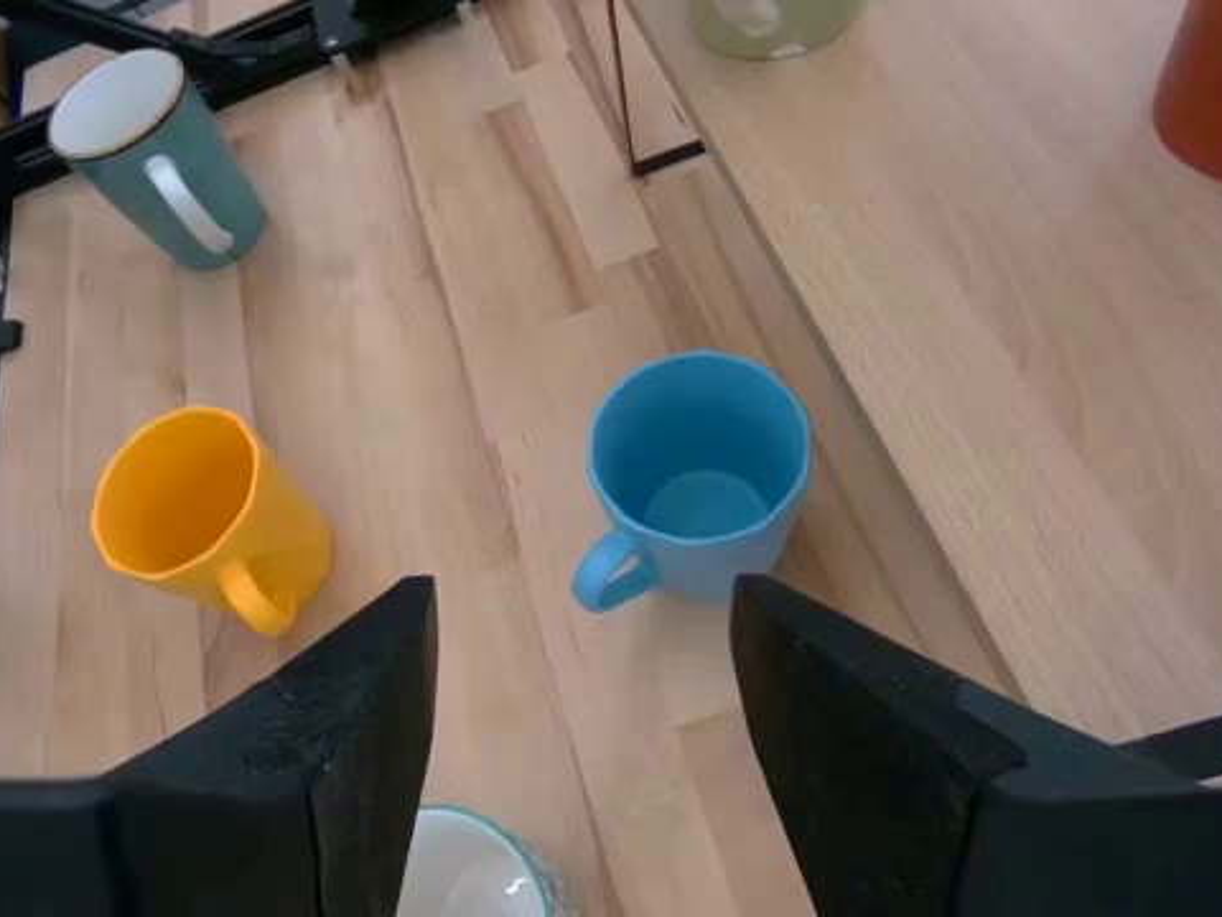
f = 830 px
Lengthwise, the yellow mug located at 230,538 comes in at around 11.9 centimetres.
